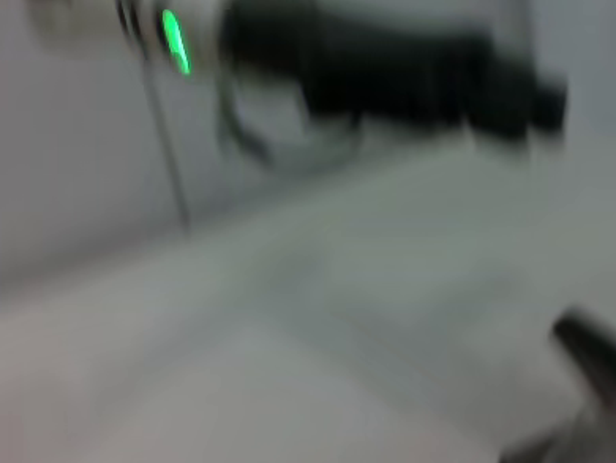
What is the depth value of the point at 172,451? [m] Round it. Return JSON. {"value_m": 0.58}
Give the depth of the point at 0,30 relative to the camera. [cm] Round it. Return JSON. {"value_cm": 73}
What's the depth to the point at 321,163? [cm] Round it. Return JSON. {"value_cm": 94}
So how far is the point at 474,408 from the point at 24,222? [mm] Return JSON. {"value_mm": 419}
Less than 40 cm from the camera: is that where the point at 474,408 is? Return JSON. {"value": false}
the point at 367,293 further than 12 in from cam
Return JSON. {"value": true}
